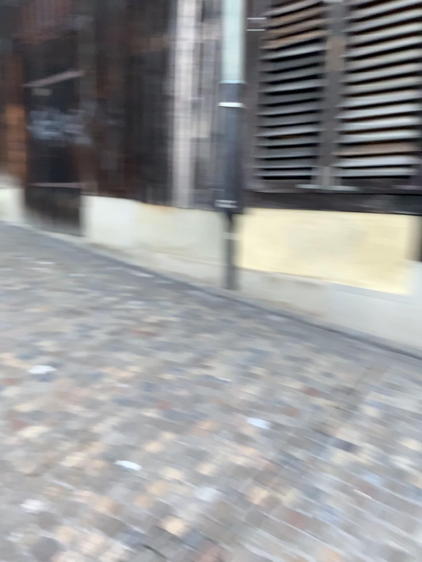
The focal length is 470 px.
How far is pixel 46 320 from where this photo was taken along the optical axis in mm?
3615

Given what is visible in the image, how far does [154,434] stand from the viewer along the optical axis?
2.30 meters

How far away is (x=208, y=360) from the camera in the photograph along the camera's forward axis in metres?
3.19

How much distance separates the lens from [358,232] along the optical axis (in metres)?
3.82

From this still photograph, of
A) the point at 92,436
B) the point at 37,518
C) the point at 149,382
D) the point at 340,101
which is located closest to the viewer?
the point at 37,518

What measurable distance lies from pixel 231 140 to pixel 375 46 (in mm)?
1521

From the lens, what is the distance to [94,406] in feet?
8.19

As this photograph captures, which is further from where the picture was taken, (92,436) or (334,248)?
(334,248)

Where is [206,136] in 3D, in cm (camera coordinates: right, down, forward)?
(-4, -139, 473)

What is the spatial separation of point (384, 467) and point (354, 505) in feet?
1.09

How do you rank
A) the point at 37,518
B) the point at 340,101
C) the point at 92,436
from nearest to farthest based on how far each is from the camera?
the point at 37,518 < the point at 92,436 < the point at 340,101

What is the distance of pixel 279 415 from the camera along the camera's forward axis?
8.43 ft

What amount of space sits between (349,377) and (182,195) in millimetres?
2708

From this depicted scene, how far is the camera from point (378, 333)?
3.81 m

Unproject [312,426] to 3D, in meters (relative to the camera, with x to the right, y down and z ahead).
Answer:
(0.53, 0.79, 2.48)

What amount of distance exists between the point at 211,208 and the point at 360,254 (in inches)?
63.8

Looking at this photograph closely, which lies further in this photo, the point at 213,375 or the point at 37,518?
the point at 213,375

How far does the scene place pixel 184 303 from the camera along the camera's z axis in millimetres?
4340

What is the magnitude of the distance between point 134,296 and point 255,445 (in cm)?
239

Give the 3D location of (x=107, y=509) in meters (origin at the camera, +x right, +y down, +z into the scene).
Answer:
(-0.39, 0.90, 1.81)

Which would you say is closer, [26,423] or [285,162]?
[26,423]

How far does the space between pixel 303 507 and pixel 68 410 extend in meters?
1.25

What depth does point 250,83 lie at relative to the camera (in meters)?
4.31
